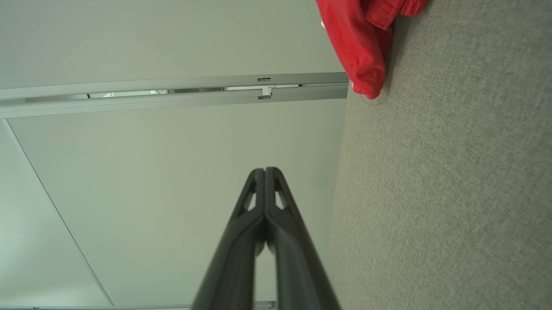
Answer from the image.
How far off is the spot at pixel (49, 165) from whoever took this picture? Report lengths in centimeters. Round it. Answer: 48 centimeters
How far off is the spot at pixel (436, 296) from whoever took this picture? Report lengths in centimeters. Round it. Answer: 20 centimeters
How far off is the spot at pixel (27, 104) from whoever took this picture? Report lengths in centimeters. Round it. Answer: 41 centimeters
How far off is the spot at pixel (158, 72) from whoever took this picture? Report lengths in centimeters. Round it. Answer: 42 centimeters
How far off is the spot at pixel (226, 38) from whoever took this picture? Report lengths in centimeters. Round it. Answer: 41 centimeters
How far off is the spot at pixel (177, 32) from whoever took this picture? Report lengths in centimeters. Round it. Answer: 39 centimeters
